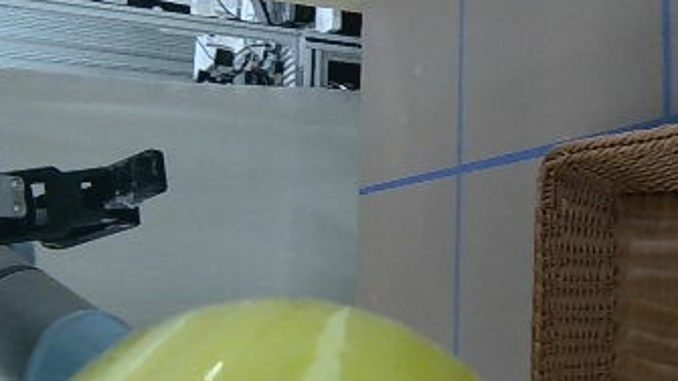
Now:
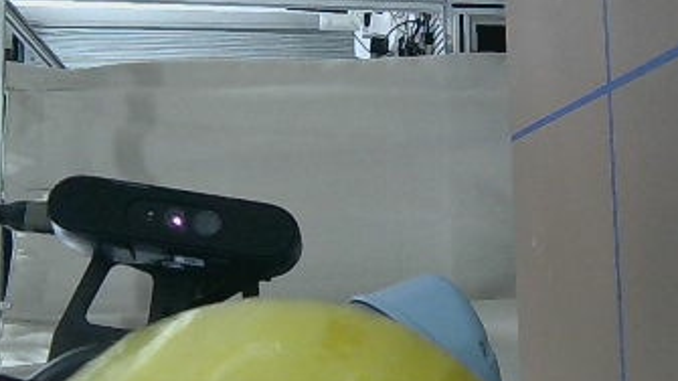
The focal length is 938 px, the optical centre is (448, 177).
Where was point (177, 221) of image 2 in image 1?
moved
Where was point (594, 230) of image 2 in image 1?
[434, 299]
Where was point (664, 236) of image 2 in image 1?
[501, 320]
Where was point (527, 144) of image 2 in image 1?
[373, 200]
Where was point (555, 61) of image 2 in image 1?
[408, 129]
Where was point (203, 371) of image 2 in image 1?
on the gripper
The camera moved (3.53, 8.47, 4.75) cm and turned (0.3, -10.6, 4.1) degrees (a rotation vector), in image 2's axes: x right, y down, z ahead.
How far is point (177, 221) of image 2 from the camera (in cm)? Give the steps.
Same point in image 1: it moved, so can't triangulate
Depth by eye ≈ 32.5 cm
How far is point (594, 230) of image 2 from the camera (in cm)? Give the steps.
Same point in image 1: (434, 299)
Lens distortion: small
Without the rotation = (434, 299) rotated by (-0.3, 10.6, -4.1) degrees = (618, 300)
Parallax in y = 300 - 230 = 70 px
Pixels from centre = 300 - 177 = 123 px
Depth = (focal length * move down - pixels from centre * move ahead) / parallax = (938 * 8.47 - 123 * 4.75) / 70 = (7944.86 - 584.25) / 70 = 7360.61 / 70 = 105.2 cm
